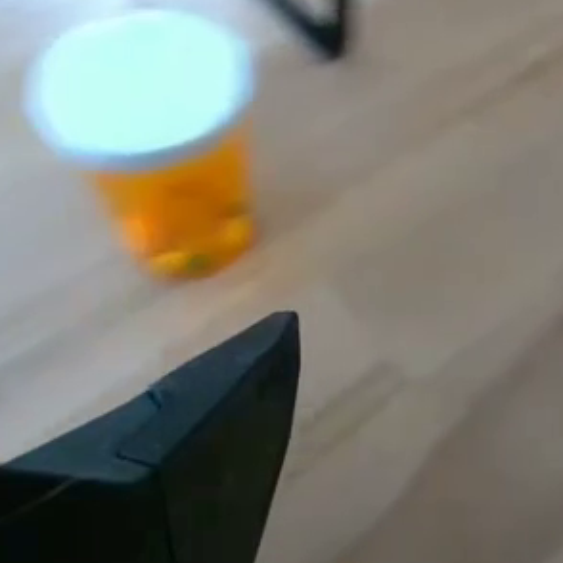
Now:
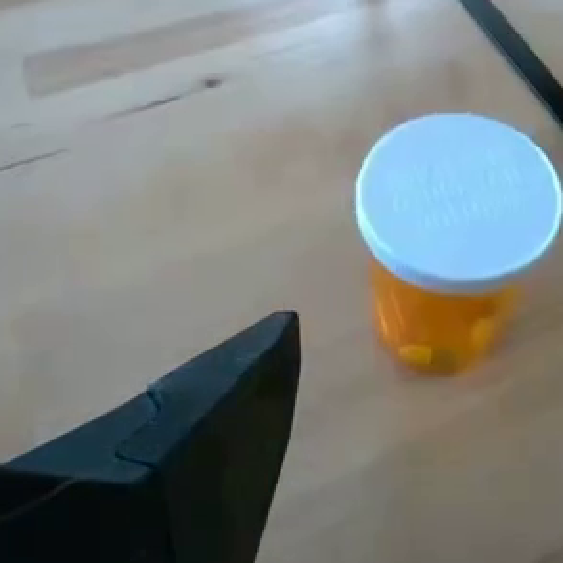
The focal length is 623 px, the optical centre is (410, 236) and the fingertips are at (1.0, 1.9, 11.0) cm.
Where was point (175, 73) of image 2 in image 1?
out of view
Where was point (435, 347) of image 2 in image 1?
[189, 251]
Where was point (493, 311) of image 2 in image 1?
[240, 209]
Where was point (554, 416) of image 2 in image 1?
[315, 295]
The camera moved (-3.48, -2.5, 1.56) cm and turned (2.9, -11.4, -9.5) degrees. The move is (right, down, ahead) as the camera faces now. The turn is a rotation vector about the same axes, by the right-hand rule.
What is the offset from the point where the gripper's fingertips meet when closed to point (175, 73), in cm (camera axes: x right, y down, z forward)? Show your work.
Same point in image 1: out of view, so can't triangulate
Depth ≈ 23.3 cm
Right of the camera = (x − centre x) × depth / focal length = (175 − 410) × 23.3 / 623 = -8.8 cm
Down from the camera = (y − centre y) × depth / focal length = (73 − 236) × 23.3 / 623 = -6.1 cm
Offset = (right, down, depth) − fingertips = (-8.8, -6.1, 23.3) − (1.0, 1.9, 11.0) = (-9.8, -8.0, 12.3) cm
Between the fingers? no
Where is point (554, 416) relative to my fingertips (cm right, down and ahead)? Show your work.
Same point in image 1: (315, 295)
Lens distortion: small
Without the rotation = (315, 295) rotated by (-2.9, 11.4, 9.5) degrees = (428, 320)
Disparity in x = 428 − 554 = -126 px
Pixels from centre = 428 − 410 = 18 px
Depth = (focal length × move right − pixels from centre × move ahead) / disparity = (623 × (-3.48) − 18 × 1.56) / (-126) = (-2168.04 − 28.08) / (-126) = -2196.12 / (-126) = 17.4 cm
Right of the camera = (x − centre x) × depth / focal length = (554 − 410) × 17.4 / 623 = 4.0 cm
Down from the camera = (y − centre y) × depth / focal length = (416 − 236) × 17.4 / 623 = 5.0 cm
Offset = (right, down, depth) − fingertips = (4.0, 5.0, 17.4) − (1.0, 1.9, 11.0) = (3.0, 3.1, 6.4) cm
Between the fingers? no
